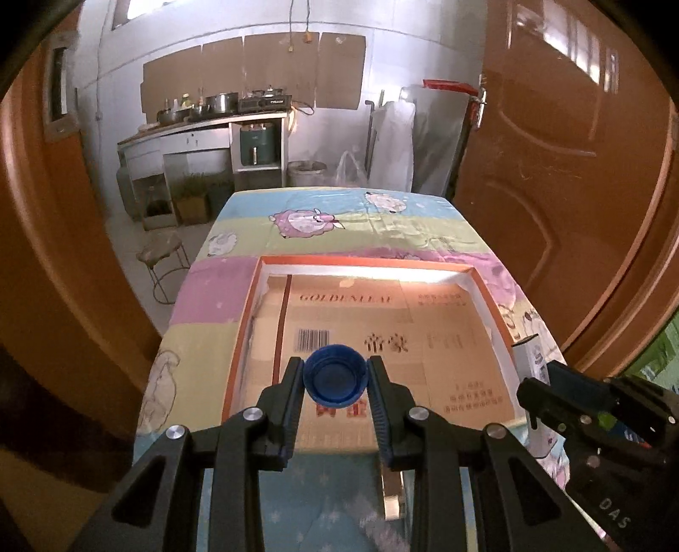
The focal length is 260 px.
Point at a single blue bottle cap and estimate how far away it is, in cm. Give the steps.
Position in the image: (335, 373)
Endpoints: (335, 344), (335, 409)
Size in the image = 409 − 344 = 65 px
True size ≈ 3.1 cm
Depth = focal length × true size / size in the image = 260 × 3.1 / 65 = 12.4 cm
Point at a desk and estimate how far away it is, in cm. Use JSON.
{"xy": [213, 292], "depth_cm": 31.3}
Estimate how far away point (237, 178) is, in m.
1.513
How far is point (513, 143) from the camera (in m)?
0.600
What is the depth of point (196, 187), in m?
1.574
